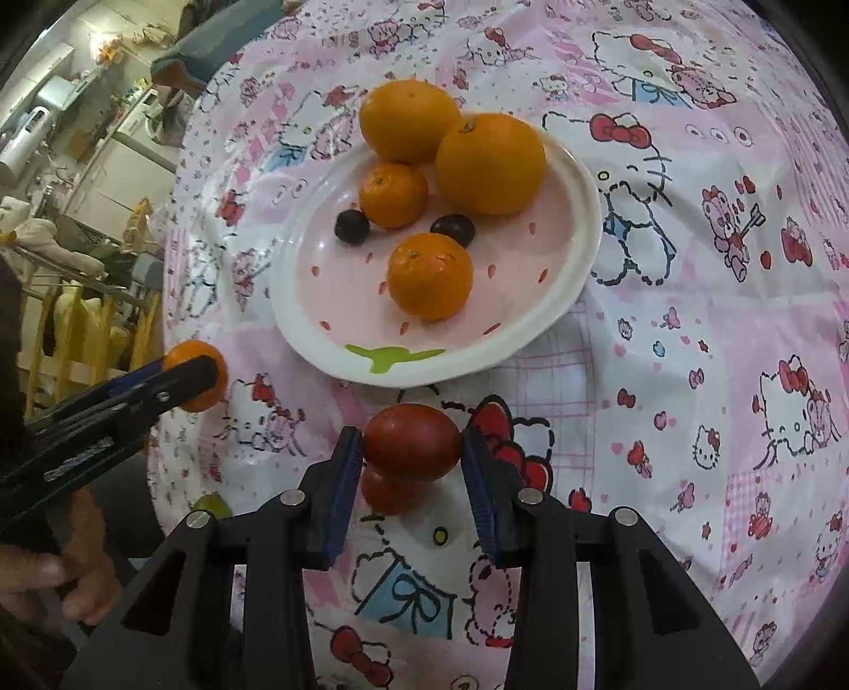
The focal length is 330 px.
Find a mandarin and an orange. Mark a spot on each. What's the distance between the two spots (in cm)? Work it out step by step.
Mandarin: pixel (429, 276), depth ~ 14.5 cm
Orange: pixel (405, 118), depth ~ 15.3 cm
Offset across the image ~ 10.1 cm
Depth offset = 15.3 - 14.5 = 0.8 cm
Straight-line distance = sqrt(offset across the image**2 + depth offset**2) = sqrt(10.1**2 + 0.8**2) = 10.1 cm
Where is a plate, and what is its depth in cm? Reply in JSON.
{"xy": [334, 308], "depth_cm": 19.3}
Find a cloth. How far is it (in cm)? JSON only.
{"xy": [685, 394], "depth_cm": 10.3}
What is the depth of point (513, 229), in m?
0.169
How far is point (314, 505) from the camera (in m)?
0.076
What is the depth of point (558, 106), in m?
0.162
